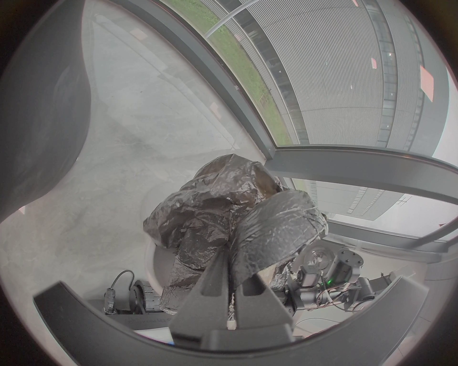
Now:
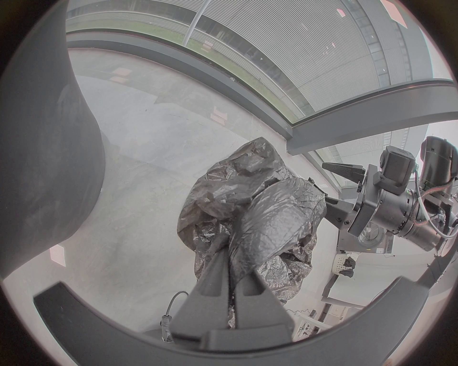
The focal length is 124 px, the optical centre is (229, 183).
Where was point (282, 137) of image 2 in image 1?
[263, 156]
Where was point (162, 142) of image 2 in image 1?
[146, 129]
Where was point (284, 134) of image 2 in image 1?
[266, 153]
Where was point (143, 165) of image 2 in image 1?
[121, 146]
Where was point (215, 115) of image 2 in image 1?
[205, 116]
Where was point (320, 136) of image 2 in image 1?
[297, 167]
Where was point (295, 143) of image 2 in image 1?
[274, 166]
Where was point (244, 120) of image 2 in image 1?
[232, 130]
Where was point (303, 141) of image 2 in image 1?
[280, 166]
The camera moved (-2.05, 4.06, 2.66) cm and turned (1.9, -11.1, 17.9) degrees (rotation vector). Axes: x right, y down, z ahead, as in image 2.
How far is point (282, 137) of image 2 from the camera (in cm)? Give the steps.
Same point in image 1: (263, 156)
Lens distortion: small
Corrected for the turn = (263, 156) rotated by (-1.9, 11.1, -17.9) degrees = (280, 145)
Disparity in y = 145 - 137 = 8 px, too small to triangulate
Depth ≈ 61.6 cm
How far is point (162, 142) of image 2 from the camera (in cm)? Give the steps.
Same point in image 1: (146, 129)
Lens distortion: too large to triangulate
Depth ≈ 30.1 cm
